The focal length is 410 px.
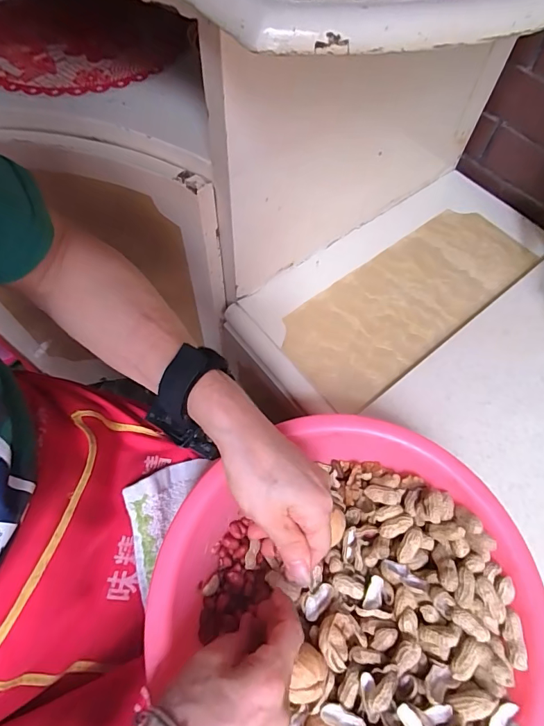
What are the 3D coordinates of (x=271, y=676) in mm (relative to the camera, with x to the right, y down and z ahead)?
(0, 177, 233)

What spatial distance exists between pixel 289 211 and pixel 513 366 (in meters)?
0.307

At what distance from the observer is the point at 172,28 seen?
0.428 meters

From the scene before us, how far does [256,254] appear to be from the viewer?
0.475 meters

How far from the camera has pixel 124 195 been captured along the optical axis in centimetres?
41.9

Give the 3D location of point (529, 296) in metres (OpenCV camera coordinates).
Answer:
(0.327, -0.084, 0.523)

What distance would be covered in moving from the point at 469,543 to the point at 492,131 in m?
0.590

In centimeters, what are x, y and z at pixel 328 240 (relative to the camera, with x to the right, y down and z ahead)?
(7.5, -16.3, 54.9)

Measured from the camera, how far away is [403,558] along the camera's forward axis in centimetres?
31.3

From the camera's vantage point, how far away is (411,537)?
31.6 cm

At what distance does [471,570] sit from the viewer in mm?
301

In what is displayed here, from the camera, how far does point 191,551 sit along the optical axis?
0.311 m

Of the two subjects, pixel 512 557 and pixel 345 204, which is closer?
pixel 512 557

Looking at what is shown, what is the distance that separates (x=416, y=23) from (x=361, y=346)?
1.025ft

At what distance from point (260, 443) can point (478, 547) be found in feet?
0.621

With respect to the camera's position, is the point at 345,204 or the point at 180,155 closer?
the point at 180,155

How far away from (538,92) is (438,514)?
1.845 ft

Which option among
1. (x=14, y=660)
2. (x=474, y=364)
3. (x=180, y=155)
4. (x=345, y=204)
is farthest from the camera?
(x=345, y=204)

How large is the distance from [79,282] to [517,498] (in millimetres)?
431

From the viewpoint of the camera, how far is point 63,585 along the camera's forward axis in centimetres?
29.5

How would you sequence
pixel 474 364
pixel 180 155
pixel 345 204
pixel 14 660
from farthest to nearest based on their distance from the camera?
pixel 345 204 → pixel 474 364 → pixel 180 155 → pixel 14 660

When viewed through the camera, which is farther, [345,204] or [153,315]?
[345,204]

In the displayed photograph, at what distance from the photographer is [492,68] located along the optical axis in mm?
511
